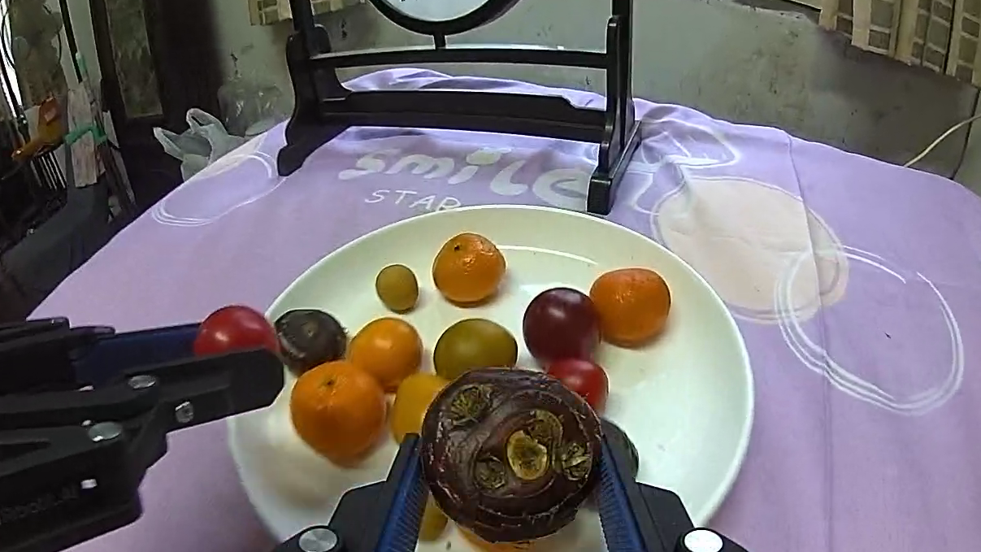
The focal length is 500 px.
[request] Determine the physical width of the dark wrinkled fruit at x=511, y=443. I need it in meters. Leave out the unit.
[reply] 0.041
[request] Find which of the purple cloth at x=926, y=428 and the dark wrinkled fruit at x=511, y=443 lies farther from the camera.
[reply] purple cloth
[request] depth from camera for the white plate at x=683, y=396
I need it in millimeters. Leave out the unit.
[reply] 237
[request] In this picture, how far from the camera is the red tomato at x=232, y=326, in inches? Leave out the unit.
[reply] 5.3
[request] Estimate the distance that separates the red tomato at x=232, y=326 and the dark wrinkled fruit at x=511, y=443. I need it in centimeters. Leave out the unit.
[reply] 9.3
